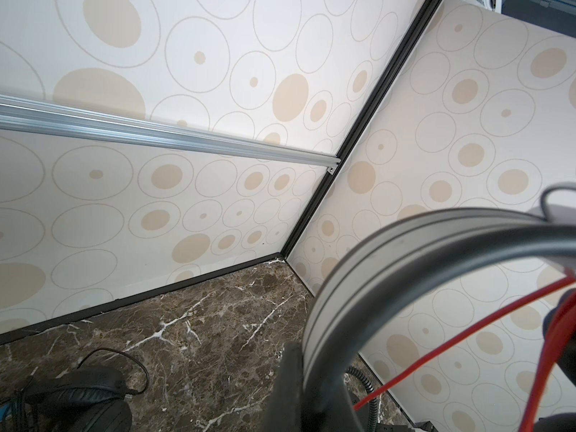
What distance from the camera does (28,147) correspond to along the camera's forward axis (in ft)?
1.176

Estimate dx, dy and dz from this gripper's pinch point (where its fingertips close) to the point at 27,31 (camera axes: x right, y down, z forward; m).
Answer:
(-0.292, -0.241, 0.197)

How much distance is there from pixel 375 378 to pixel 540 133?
2.592 ft

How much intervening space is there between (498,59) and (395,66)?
249mm

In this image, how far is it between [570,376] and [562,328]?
0.023m

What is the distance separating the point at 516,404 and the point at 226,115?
3.157ft

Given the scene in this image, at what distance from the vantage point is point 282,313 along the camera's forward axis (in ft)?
2.592

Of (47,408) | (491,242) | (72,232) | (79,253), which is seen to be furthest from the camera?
(79,253)

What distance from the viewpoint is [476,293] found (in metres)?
0.616

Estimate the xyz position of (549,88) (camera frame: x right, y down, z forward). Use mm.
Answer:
(589, -268, 496)

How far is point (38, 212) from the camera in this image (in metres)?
0.420

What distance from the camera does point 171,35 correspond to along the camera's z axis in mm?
364

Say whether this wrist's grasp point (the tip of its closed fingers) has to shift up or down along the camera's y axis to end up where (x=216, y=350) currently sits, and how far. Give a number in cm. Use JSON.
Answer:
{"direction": "down", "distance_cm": 26.2}

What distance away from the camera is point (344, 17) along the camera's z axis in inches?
20.25

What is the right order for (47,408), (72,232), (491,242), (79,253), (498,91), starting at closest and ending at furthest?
(491,242)
(47,408)
(72,232)
(79,253)
(498,91)

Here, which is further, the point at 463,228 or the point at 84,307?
the point at 84,307

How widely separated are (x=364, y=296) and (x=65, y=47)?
17.16 inches

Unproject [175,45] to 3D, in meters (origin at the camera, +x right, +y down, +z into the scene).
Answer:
(-0.165, -0.237, 0.375)

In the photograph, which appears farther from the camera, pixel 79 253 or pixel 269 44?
pixel 79 253

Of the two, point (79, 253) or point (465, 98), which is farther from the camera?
point (465, 98)

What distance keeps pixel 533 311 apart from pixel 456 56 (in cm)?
63.8

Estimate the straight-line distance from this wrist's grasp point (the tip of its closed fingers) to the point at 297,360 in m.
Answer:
0.017

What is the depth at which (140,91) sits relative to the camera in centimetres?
38.9

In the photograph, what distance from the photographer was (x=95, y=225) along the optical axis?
49.1cm

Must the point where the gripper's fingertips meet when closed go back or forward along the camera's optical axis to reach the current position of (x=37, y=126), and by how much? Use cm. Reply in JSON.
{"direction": "forward", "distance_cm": 22.7}

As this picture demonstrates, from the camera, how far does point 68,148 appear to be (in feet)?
1.264

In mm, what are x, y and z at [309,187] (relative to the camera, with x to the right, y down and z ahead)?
(82, -96, 882)
